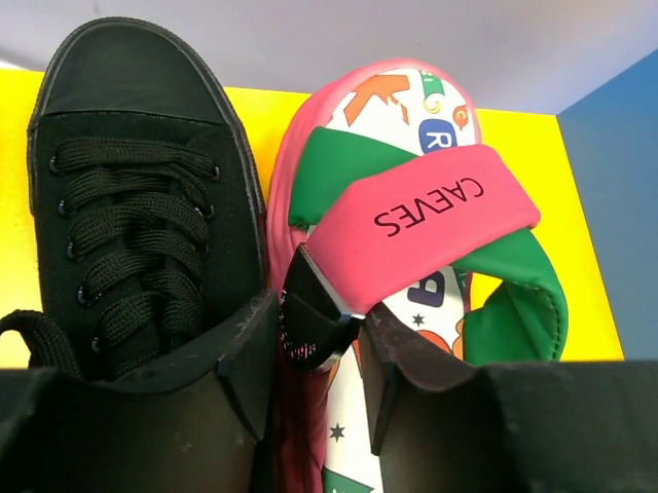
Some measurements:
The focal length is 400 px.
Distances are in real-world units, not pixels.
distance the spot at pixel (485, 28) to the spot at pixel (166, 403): 31.6 cm.
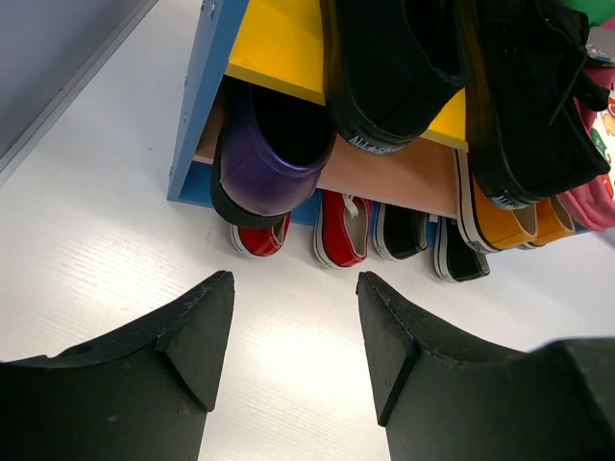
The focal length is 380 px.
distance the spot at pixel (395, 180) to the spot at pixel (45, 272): 38.2 cm.
